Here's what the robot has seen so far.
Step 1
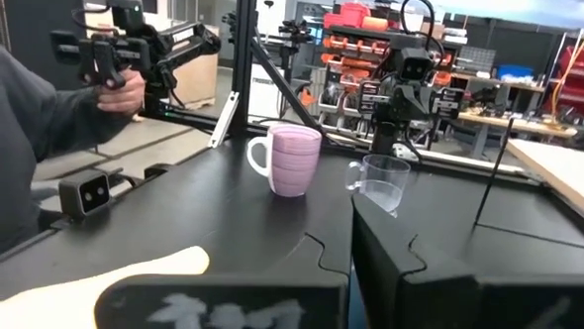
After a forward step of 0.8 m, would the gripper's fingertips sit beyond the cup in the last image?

Yes

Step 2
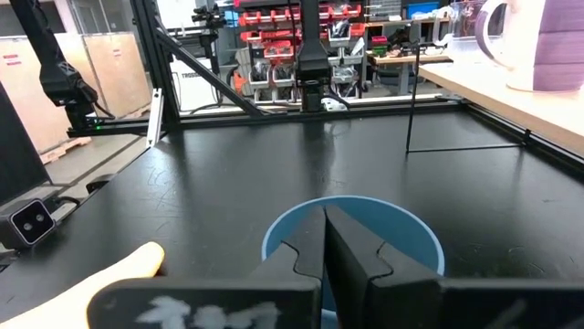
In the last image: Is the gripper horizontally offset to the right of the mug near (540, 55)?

No

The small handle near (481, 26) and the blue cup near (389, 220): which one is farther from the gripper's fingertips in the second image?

The small handle

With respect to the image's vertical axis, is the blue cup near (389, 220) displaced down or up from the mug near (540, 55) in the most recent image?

Down

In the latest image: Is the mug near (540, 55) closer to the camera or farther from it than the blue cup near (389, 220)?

Farther

